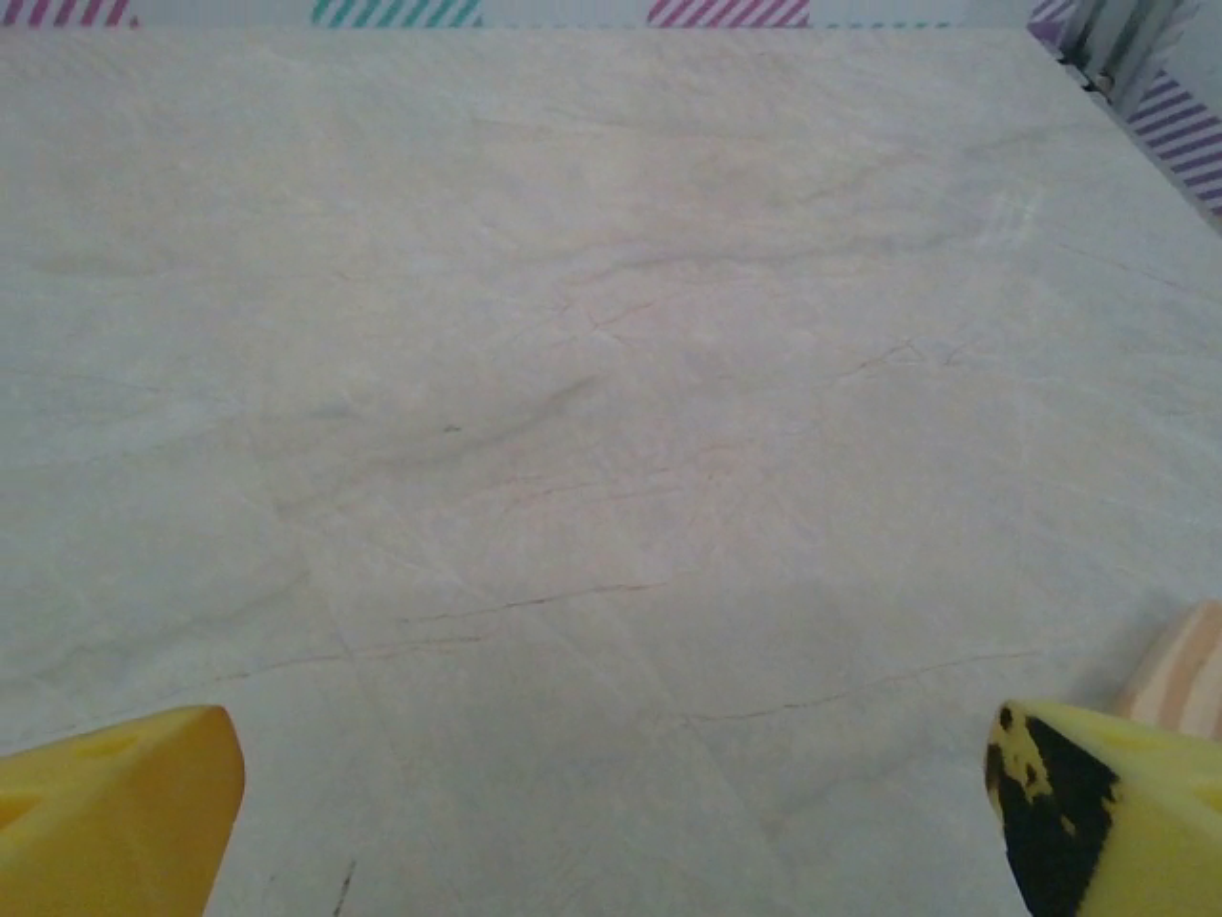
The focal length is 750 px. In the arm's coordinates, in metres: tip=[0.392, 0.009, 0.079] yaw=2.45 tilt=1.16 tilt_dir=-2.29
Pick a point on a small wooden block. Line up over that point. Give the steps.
Small wooden block: at (1173, 692)
Spot straight below the gripper: (599, 865)
Offset right in the picture ≈ 0.121 m
Offset up in the picture ≈ 0.030 m
Picture right, in the arm's axes = (cos(yaw), sin(yaw)) = (cos(2.45), sin(2.45)) = (-0.770, 0.638)
Picture up, in the arm's axes = (-sin(yaw), cos(yaw)) = (-0.638, -0.770)
Move = offset right · picture right + offset up · picture up = 0.121 · (-0.770, 0.638) + 0.030 · (-0.638, -0.770) = (-0.112, 0.054) m
Goal = tip + move = (0.392, 0.009) + (-0.112, 0.054) = (0.280, 0.063) m
Distance to move = √((-0.112)² + 0.054²) = 0.124 m
Lined up before the move (within 0.02 m)? 0.124 ≥ 0.02, so no
